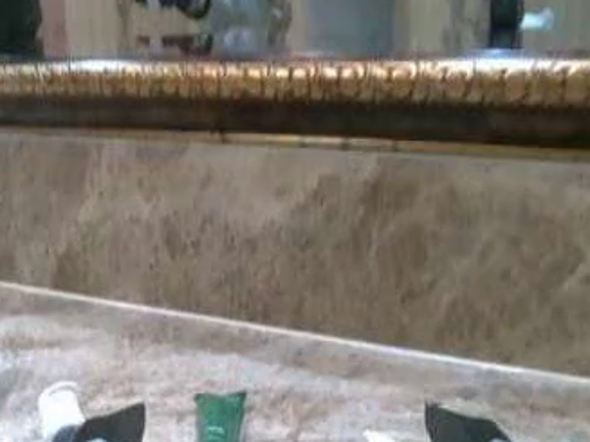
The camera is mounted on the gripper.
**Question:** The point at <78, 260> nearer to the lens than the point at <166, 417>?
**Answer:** Nope.

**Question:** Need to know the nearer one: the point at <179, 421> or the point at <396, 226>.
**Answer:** Between the point at <396, 226> and the point at <179, 421>, the nearer to the camera turns out to be the point at <179, 421>.

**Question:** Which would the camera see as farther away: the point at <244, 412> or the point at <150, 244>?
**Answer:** Of the point at <244, 412> and the point at <150, 244>, the more remote from the camera is the point at <150, 244>.

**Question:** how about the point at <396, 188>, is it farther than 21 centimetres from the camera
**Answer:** Yep.

